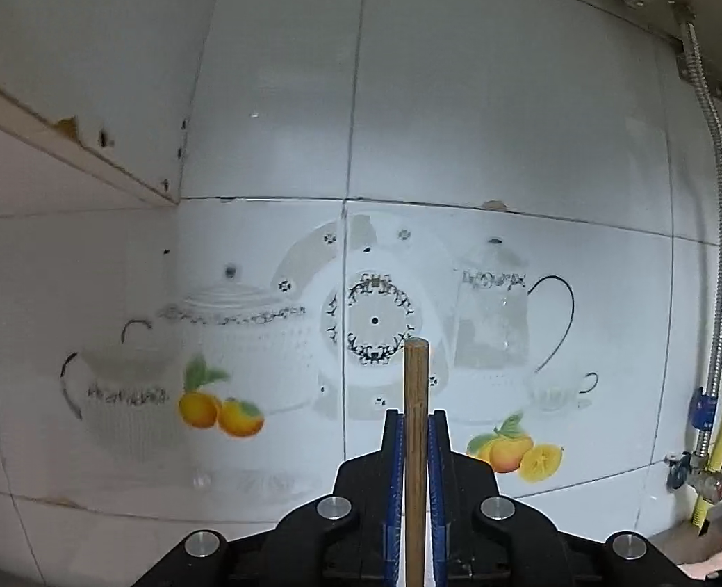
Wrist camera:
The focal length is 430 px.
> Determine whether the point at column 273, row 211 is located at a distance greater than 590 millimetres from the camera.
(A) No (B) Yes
(A)
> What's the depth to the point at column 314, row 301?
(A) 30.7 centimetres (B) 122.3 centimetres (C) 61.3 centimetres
(A)
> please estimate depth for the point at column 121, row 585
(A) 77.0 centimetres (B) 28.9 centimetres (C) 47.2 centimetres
(B)
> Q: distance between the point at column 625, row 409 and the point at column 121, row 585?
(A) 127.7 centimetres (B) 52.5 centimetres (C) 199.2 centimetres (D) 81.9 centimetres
(B)
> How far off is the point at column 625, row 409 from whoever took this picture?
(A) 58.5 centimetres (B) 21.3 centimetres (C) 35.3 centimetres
(C)
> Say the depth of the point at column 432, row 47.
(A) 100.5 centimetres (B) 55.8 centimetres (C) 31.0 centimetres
(C)
